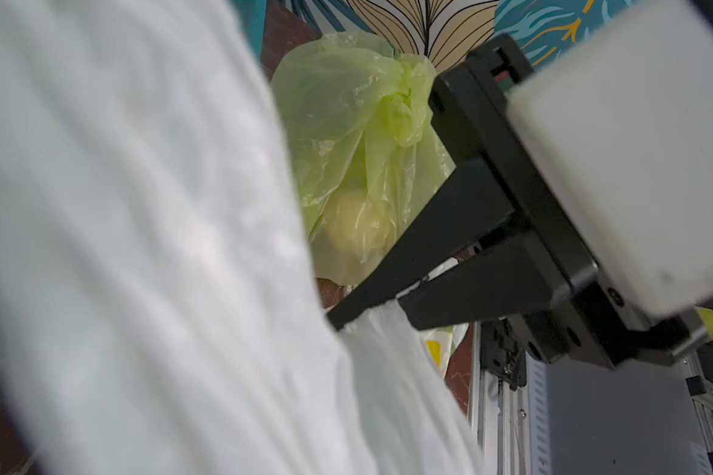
Q1. how much to nudge the hand left or right for the light green bag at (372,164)
Reply in plain English.
A1. Taken left-right from the claw, the light green bag is located 0.4 cm to the left.

Q2. how far do I still have to push forward to be even with the light green bag
Reply in plain English.
A2. For the fingertips to be even with the light green bag, the arm must advance 30.3 cm.

